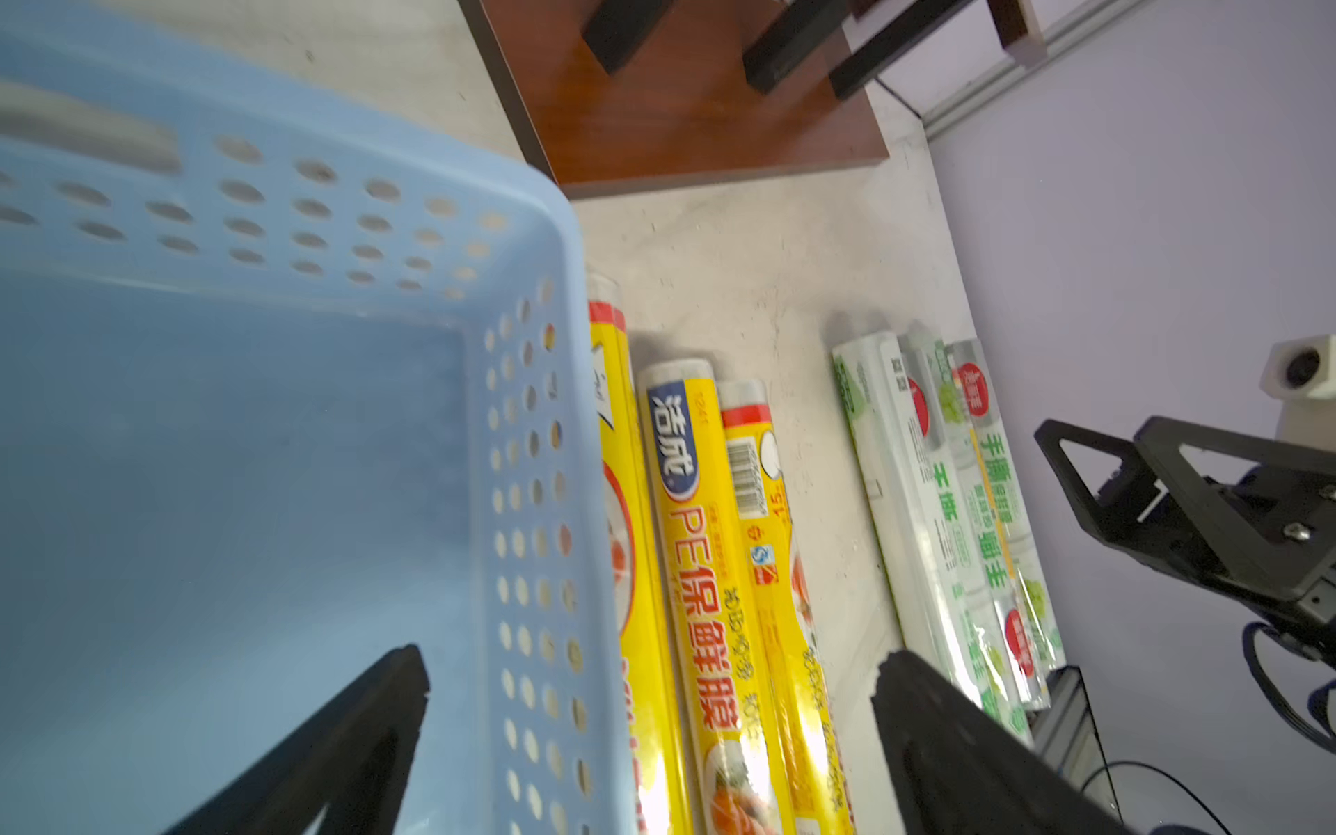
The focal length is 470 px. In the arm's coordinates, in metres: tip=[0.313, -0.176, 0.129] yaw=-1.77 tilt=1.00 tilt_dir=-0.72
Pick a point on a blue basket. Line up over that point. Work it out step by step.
Blue basket: at (303, 476)
Spot straight below the gripper: (511, 644)
Error right in the image ≈ -0.065 m
Error up in the image ≈ 0.049 m
Image right, in the arm's axes = (cos(yaw), sin(yaw)) = (cos(-1.77), sin(-1.77)) = (-0.198, -0.980)
Image up, in the arm's axes = (-sin(yaw), cos(yaw)) = (0.980, -0.198)
Move = error right · image right + error up · image up = -0.065 · (-0.198, -0.980) + 0.049 · (0.980, -0.198) = (0.061, 0.054) m
New position = tip + move = (0.313, -0.176) + (0.061, 0.054) = (0.374, -0.122) m
Length of the move = √(0.061² + 0.054²) = 0.081 m
Lined up before moving (within 0.02 m)? 0.081 ≥ 0.02, so no
